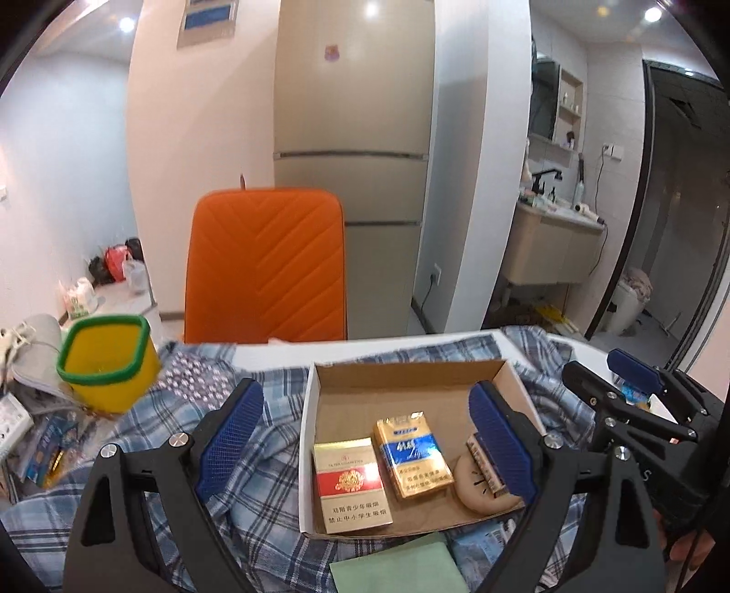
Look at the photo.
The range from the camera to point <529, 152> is 51.9 inches.
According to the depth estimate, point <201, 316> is 22.3 inches from the camera.
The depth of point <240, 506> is 7.3 inches.
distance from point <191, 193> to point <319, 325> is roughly 46.4 inches
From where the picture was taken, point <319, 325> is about 21.6 inches away.
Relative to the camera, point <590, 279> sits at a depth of 58.7 inches.
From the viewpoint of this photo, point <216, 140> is 41.4 inches away.
